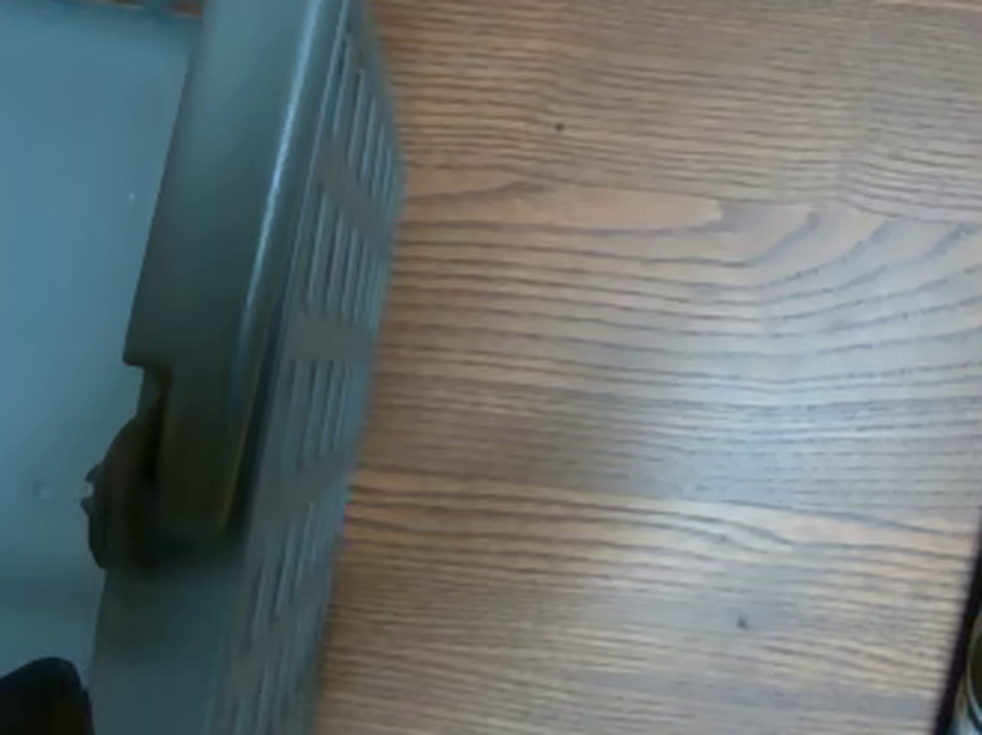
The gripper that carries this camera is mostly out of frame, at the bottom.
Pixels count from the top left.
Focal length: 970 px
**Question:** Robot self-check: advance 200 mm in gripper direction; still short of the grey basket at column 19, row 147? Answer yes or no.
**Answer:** Yes.

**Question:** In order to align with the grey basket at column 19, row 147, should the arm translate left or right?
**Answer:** left

